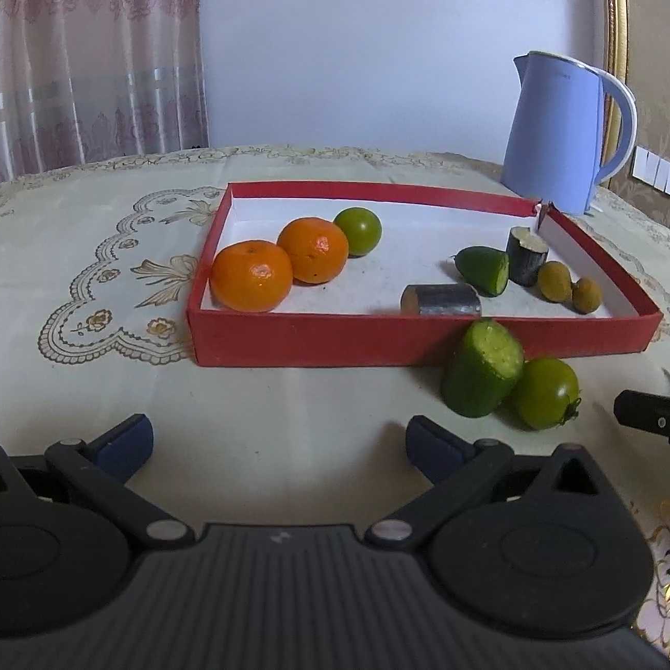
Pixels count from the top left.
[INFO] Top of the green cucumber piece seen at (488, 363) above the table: 3.5 cm.
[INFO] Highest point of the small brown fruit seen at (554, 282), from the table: 2.7 cm.
